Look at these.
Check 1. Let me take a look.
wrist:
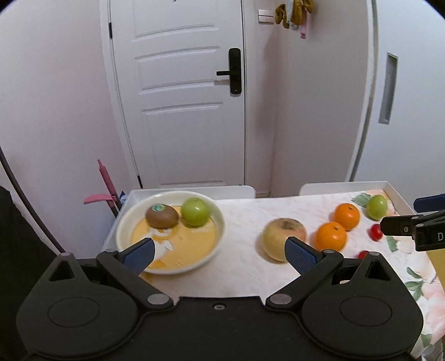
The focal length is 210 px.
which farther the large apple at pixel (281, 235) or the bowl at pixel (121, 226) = bowl
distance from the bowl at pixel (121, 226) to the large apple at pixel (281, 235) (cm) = 27.7
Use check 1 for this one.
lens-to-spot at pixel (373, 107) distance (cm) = 38.3
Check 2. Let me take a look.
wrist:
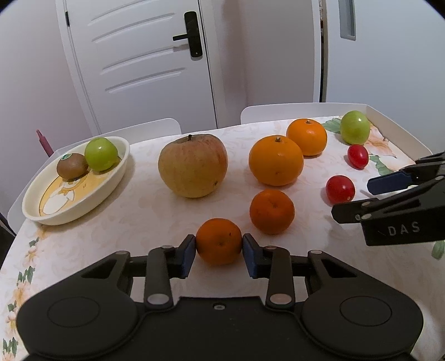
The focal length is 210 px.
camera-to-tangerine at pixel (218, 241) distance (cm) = 13.9
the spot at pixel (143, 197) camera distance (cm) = 23.7
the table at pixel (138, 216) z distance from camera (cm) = 21.3
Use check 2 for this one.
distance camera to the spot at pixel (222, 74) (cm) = 102.2
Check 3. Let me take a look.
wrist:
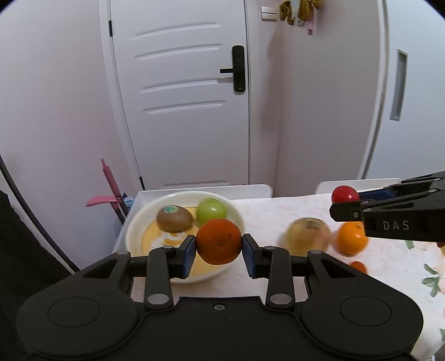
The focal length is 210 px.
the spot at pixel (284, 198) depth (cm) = 41.8
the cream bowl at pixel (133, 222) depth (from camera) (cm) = 33.6
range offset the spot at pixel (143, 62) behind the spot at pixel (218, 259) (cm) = 80.2
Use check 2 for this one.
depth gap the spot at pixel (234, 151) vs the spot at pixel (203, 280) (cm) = 13.7
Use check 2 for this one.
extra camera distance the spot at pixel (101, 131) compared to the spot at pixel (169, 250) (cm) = 104.4
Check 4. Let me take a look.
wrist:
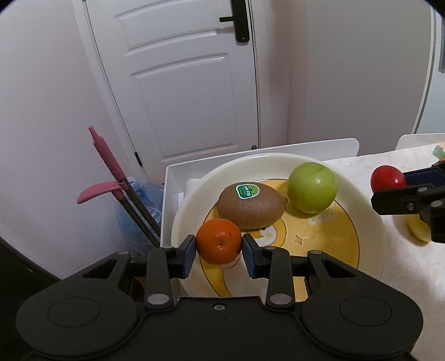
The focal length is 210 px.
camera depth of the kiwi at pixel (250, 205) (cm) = 18.1
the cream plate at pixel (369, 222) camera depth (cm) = 16.5
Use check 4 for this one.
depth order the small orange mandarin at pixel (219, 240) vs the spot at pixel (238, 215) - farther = spot at pixel (238, 215)
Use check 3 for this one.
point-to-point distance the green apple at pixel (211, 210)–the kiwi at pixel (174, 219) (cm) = 6.3
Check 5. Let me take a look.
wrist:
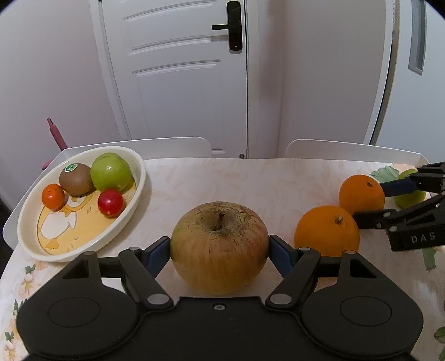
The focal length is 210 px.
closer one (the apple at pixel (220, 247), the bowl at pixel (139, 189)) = apple
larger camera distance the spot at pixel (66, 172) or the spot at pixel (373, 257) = spot at pixel (66, 172)
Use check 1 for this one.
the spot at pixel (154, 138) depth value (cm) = 125.4
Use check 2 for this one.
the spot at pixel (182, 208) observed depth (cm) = 21.6
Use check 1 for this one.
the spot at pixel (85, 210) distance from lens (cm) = 85.9
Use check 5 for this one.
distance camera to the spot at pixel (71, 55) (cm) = 63.6
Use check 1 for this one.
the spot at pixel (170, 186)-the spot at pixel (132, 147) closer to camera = spot at pixel (132, 147)
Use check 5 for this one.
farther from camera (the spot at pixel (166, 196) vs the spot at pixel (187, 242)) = spot at pixel (166, 196)
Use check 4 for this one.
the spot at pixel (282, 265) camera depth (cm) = 8.4
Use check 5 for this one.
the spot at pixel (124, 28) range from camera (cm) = 75.7
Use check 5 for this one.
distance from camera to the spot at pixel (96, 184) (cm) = 21.7
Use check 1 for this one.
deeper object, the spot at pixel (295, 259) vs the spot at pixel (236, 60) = spot at pixel (236, 60)
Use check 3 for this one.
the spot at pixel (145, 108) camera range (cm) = 111.1
